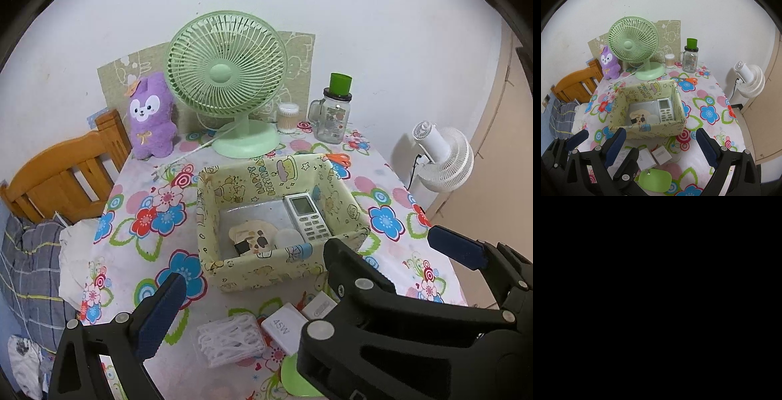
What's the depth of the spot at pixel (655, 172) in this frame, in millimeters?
206 millimeters
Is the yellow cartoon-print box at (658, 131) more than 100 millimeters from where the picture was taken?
Yes
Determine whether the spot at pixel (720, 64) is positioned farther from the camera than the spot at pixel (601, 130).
Yes
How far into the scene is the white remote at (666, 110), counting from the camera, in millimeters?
306 millimeters
